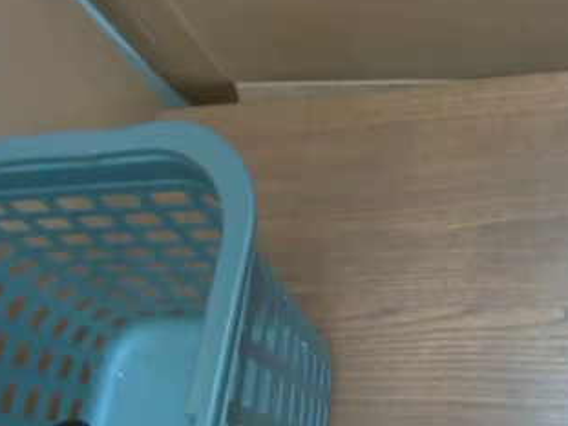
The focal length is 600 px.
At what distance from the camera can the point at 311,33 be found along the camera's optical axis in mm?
663

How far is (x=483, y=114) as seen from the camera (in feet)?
1.945

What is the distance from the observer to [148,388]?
0.597 metres

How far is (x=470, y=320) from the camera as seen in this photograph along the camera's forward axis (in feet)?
1.647

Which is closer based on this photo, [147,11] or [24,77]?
[24,77]

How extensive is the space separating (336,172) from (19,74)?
32.7 centimetres

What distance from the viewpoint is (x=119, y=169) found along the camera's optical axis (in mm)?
350

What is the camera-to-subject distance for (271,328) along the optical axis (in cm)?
36.0

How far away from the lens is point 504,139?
57.0 cm

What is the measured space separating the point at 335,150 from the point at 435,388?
27.7 cm

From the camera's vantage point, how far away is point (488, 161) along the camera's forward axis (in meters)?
0.565

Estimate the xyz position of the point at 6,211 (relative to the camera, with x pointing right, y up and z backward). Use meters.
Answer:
(-0.174, 0.000, -0.417)

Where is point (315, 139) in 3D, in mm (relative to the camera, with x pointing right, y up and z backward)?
(37, 80, -663)

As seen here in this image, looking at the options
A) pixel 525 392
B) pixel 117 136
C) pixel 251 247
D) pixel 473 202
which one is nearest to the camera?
pixel 251 247

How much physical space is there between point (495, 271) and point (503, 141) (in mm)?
139

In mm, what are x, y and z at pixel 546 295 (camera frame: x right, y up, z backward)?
(228, -71, -484)

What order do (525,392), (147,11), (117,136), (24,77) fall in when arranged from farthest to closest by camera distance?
1. (147,11)
2. (24,77)
3. (525,392)
4. (117,136)

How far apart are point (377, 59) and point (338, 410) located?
38.4 centimetres

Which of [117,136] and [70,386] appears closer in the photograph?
[117,136]

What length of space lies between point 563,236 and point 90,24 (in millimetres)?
560

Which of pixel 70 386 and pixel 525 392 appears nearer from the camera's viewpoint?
pixel 525 392

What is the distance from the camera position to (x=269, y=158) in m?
0.676

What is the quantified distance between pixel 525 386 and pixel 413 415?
0.097 meters
